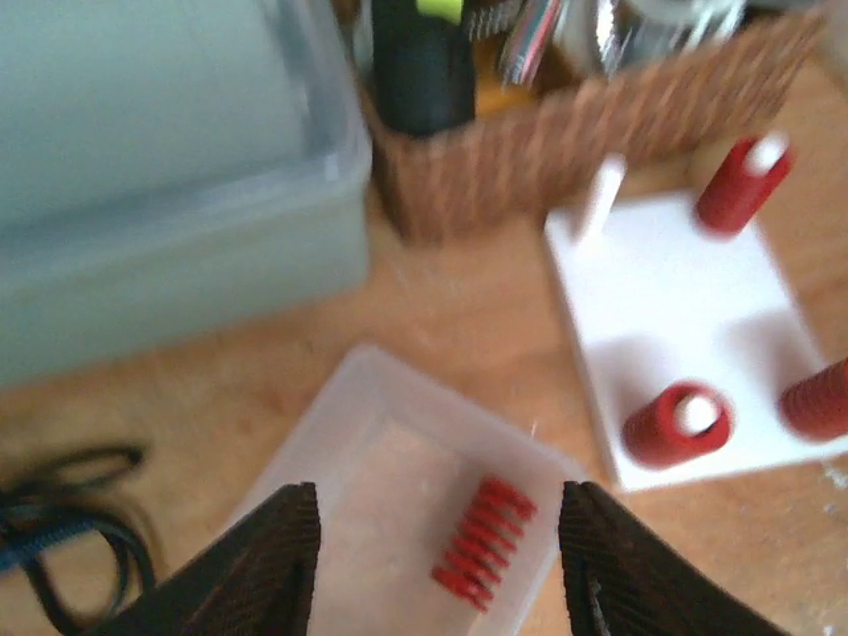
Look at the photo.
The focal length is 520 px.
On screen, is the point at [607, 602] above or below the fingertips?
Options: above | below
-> below
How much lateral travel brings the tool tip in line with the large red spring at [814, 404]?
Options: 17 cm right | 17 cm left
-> 17 cm right
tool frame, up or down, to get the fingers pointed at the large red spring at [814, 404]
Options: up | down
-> down
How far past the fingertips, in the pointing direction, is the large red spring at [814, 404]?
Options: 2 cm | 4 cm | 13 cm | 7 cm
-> 13 cm
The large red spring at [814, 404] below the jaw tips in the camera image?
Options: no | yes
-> no
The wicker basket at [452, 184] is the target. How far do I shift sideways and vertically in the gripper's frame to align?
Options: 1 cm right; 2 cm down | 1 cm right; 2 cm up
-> 1 cm right; 2 cm up
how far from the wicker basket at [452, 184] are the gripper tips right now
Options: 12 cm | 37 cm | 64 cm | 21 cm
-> 21 cm
